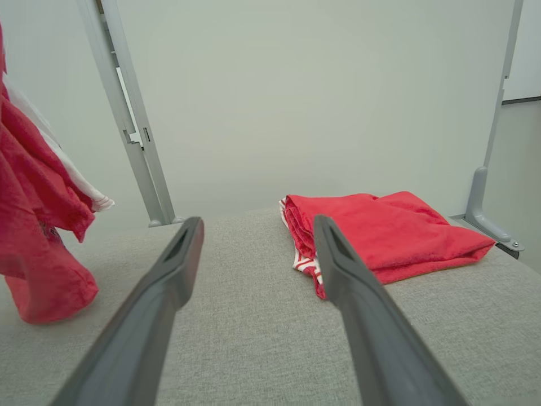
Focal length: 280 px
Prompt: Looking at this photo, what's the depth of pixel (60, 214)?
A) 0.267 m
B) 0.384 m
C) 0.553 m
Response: A

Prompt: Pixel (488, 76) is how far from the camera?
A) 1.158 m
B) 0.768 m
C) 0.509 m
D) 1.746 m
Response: B

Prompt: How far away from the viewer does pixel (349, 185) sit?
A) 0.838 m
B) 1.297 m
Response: A

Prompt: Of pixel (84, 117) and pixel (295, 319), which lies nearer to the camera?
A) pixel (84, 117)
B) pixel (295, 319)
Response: B

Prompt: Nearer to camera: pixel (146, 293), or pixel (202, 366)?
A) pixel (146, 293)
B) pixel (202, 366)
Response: A

